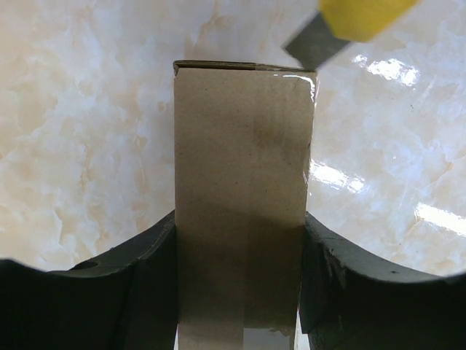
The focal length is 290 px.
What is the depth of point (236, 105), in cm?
10.1
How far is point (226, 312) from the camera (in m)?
0.12
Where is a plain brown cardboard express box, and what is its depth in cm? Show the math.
Pixel: (243, 114)
Edge pixels: (175, 205), (305, 205)
Span in pixels = 305 - 175 = 130 px
Real span ≈ 5.0 cm
Depth = focal length * real span / span in pixels = 290 * 5.0 / 130 = 11.2 cm
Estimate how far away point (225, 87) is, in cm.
10.0
